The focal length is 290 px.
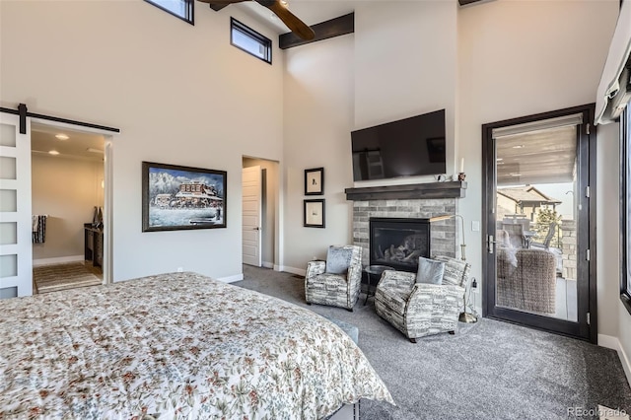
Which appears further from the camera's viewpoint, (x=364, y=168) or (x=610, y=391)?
(x=364, y=168)

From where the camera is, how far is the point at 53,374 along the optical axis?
1.01m

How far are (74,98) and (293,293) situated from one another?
12.9ft

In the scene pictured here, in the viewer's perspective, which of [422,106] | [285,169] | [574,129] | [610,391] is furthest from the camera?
[285,169]

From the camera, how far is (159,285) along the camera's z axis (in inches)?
86.4

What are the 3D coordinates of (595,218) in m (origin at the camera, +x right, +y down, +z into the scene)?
(2.86, 0.09, 2.95)

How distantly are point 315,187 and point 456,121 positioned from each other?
267cm

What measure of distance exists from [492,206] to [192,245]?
14.5 feet

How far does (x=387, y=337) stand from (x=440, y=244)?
5.05 ft

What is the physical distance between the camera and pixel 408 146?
406 cm

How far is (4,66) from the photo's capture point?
3148mm

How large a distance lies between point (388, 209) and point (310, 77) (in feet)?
10.3

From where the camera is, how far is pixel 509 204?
140 inches

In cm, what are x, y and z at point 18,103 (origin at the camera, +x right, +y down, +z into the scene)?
(-332, -120, 323)

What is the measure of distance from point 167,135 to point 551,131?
16.7 feet

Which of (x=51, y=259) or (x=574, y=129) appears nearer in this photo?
(x=574, y=129)

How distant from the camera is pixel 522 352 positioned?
2.74 meters

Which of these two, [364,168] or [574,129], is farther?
[364,168]

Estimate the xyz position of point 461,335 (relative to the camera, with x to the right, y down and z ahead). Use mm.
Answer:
(1558, 1338, 3076)

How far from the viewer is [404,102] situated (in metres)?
4.23

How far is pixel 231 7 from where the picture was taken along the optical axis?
201 inches

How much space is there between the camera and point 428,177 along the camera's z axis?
400cm

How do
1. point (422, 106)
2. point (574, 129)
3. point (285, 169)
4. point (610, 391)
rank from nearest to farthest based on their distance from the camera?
point (610, 391)
point (574, 129)
point (422, 106)
point (285, 169)
